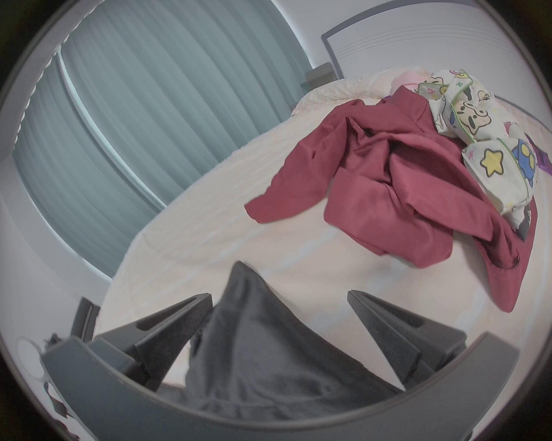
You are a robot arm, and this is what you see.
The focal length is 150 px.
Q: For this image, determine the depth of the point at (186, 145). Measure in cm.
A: 100.1 cm
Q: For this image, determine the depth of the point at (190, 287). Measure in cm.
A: 21.4 cm
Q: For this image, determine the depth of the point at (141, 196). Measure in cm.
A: 105.3 cm
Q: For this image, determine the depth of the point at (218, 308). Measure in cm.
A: 14.1 cm
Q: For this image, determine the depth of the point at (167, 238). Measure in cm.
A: 43.3 cm
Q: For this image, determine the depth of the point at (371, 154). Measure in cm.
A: 11.7 cm
